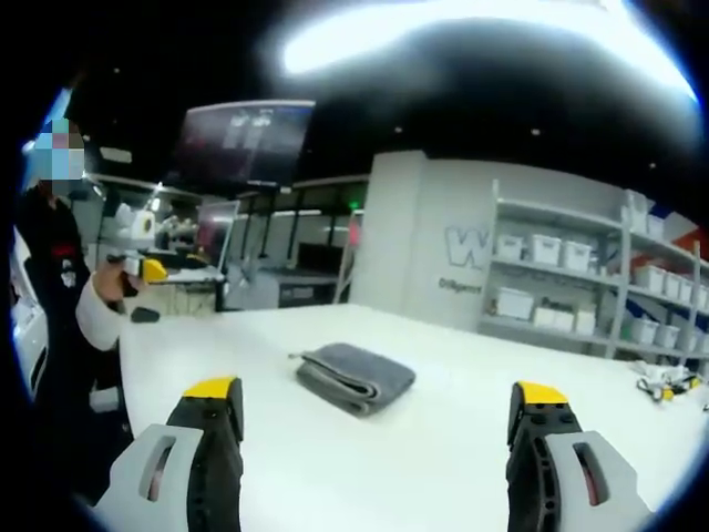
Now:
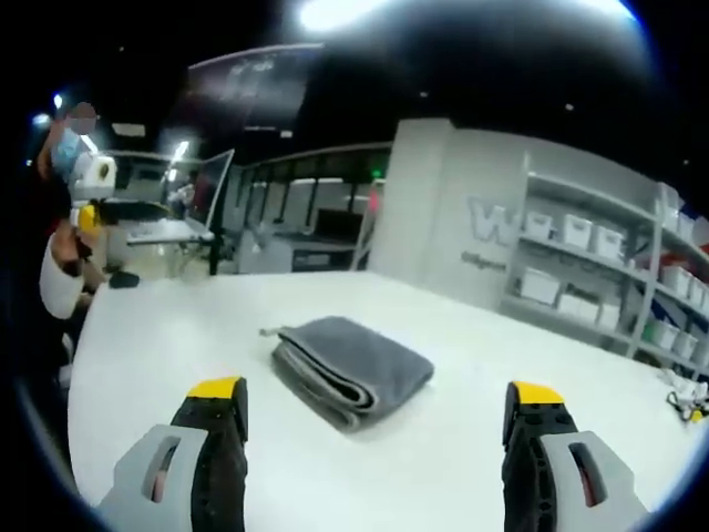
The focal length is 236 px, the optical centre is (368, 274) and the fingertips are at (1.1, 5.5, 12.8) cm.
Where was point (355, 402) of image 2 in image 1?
[365, 394]
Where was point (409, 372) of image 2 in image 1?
[398, 377]
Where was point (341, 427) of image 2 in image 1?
[356, 412]
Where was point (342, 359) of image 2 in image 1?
[351, 369]
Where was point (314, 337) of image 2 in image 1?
[328, 357]
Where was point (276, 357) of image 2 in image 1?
[300, 373]
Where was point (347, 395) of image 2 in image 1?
[359, 390]
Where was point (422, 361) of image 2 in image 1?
[406, 370]
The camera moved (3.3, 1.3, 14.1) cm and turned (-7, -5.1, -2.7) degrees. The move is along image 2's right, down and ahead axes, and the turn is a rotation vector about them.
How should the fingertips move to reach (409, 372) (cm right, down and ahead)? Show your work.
Match in image 1: (398, 377)
Lens distortion: too large to triangulate
Estimated depth ~ 31.2 cm
Right of the camera ~ 5.8 cm
Down from the camera ~ 14.0 cm
From the fingertips = (right, down, depth) - fingertips = (5.8, 14.0, 31.2) - (1.1, 5.5, 12.8) = (4.7, 8.5, 18.4) cm
Would closing now pinch that exact spot? no
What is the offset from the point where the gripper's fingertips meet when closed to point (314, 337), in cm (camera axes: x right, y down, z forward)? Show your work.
Match in image 1: (328, 357)
Lens distortion: small
Corrected for the turn = (328, 357) rotated by (7, 5.1, 2.7) degrees = (347, 324)
Shift in x = 347 - 314 = 33 px
Pixels from centre = 347 - 368 = -21 px
Depth = (focal length * move right - pixels from centre * move ahead) / shift = (236 * 3.3 - (-21) * 14.1) / 33 = (778.8 - (-296.1)) / 33 = 1074.9 / 33 = 32.6 cm
Right of the camera ~ -8.0 cm
Down from the camera ~ 9.1 cm
From the fingertips = (right, down, depth) - fingertips = (-8.0, 9.1, 32.6) - (1.1, 5.5, 12.8) = (-9.1, 3.6, 19.8) cm
Would closing now pinch that exact spot? no
